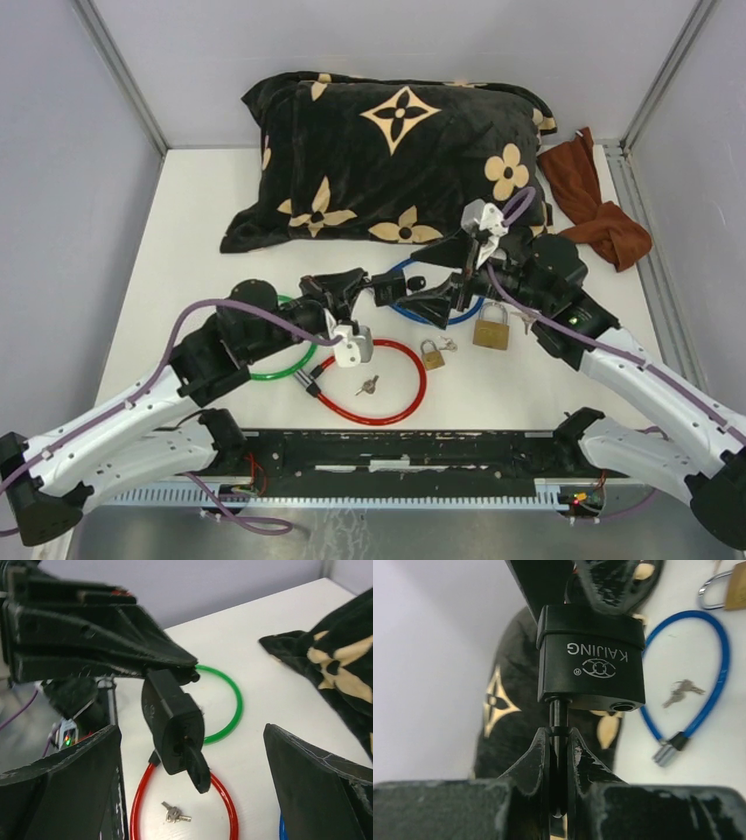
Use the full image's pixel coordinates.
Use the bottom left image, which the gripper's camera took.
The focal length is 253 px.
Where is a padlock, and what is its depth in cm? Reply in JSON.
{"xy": [173, 717], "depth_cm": 13.6}
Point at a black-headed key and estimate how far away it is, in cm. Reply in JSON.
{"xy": [196, 767], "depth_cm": 13.8}
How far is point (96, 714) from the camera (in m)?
0.523
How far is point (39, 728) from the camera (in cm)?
58.8
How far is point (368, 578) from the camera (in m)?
0.663
